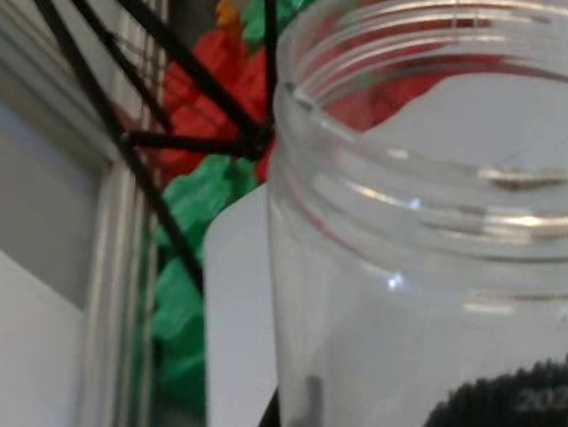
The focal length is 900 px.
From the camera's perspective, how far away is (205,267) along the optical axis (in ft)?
2.90

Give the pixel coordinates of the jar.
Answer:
[495,289]

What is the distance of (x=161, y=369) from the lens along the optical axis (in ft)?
3.19

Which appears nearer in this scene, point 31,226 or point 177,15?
point 31,226

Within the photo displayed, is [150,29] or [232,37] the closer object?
[150,29]

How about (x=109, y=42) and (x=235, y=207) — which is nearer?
(x=235, y=207)

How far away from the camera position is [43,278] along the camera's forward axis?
1.00 metres

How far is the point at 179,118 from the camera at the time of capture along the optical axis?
125.7 centimetres

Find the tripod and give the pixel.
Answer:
[125,67]

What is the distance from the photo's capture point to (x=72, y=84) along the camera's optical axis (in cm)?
116.9

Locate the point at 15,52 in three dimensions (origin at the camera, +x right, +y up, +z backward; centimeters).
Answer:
(-33.4, 20.0, -112.7)

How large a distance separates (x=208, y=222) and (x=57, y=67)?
0.998ft

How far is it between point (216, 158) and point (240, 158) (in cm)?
3.0

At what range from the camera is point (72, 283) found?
1.04 m

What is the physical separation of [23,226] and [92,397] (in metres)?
0.25

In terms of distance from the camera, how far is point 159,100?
1.33 metres

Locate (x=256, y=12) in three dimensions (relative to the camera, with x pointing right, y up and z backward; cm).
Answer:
(-3.9, 28.6, -129.8)

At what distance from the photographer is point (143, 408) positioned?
34.15 inches

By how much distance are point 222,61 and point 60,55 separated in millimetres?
237
